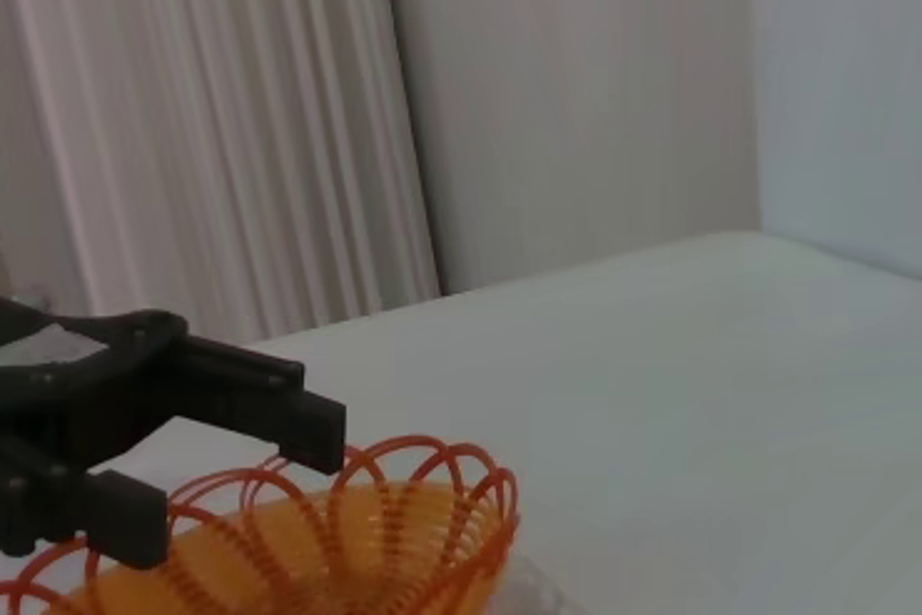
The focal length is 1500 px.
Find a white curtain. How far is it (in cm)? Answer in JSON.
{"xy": [210, 63], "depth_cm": 184.0}
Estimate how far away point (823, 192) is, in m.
0.823
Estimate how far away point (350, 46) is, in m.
1.957
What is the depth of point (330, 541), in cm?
50.0
